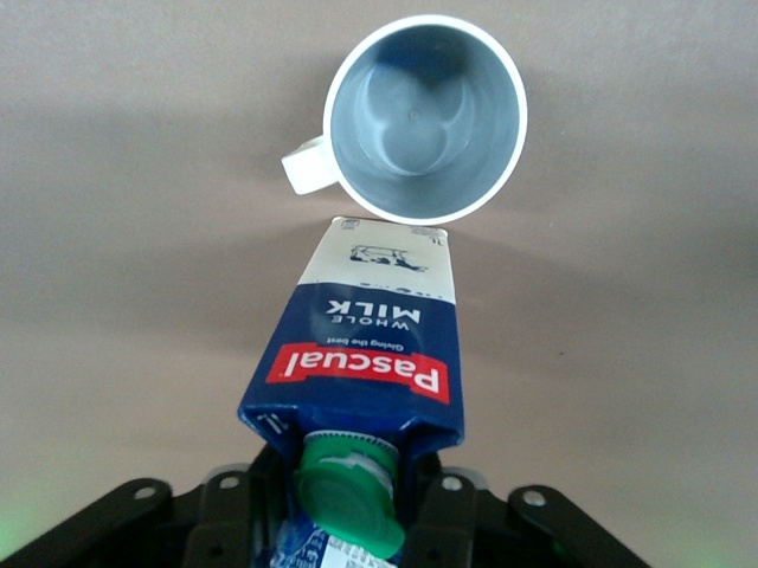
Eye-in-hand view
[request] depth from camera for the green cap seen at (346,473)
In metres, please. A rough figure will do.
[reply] approximately 0.13 metres
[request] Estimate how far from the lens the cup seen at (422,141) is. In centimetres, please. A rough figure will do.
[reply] approximately 27 centimetres
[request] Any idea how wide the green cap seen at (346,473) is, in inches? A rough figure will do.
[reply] approximately 1 inch
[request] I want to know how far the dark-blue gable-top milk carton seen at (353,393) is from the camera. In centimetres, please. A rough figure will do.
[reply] approximately 13 centimetres
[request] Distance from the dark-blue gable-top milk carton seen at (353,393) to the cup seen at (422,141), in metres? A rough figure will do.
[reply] approximately 0.18 metres
